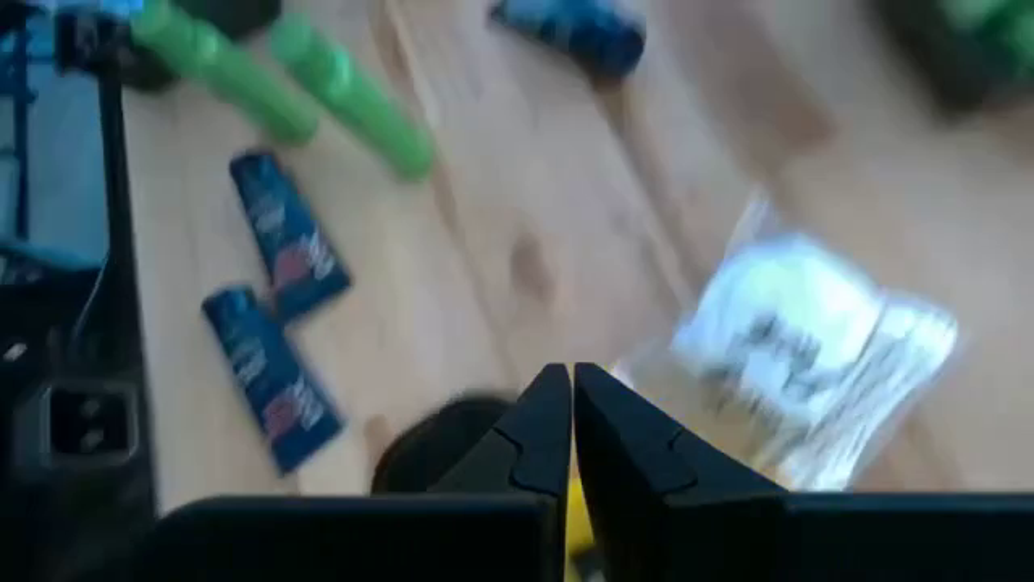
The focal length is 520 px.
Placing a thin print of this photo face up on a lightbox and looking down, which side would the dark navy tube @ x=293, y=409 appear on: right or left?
left
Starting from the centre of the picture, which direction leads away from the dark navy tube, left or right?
right
